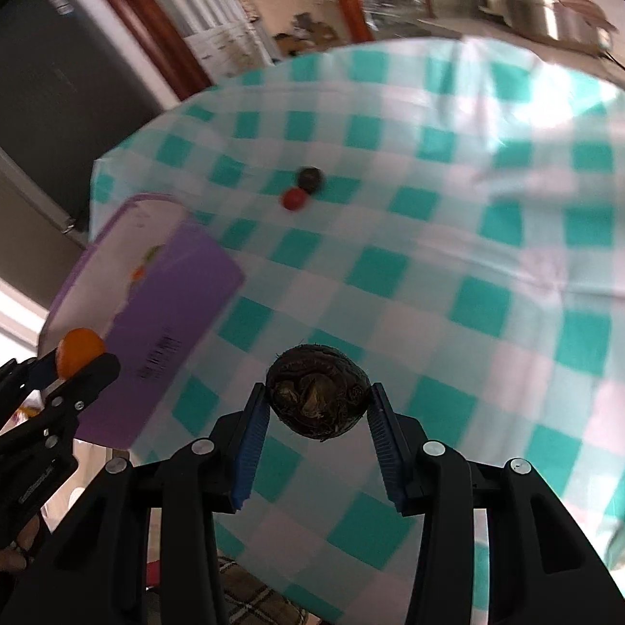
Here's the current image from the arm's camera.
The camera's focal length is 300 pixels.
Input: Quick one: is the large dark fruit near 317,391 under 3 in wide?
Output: yes
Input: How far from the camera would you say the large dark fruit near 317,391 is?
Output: 4 in
